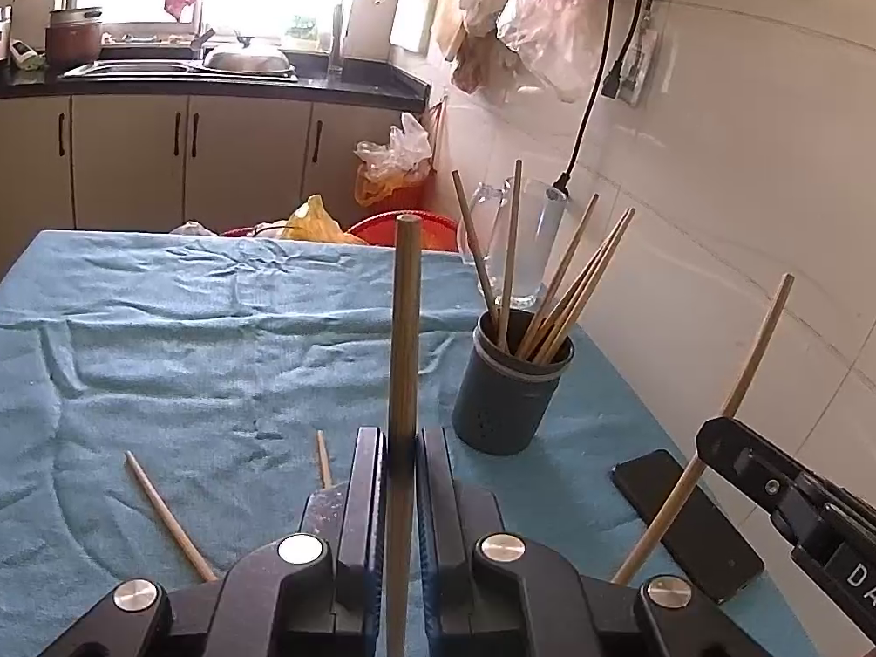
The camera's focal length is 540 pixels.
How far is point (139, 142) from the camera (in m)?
1.399
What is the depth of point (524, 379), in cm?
39.7
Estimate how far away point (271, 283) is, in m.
0.613
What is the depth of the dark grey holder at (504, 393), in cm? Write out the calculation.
Physical span ~ 7.3 cm
Opposite edges: (464, 376), (549, 402)
Span in pixels = sqrt((549 - 464)**2 + (402 - 376)**2) = 89 px
Depth = focal length * physical span / span in pixels = 540 * 7.3 / 89 = 44.3 cm
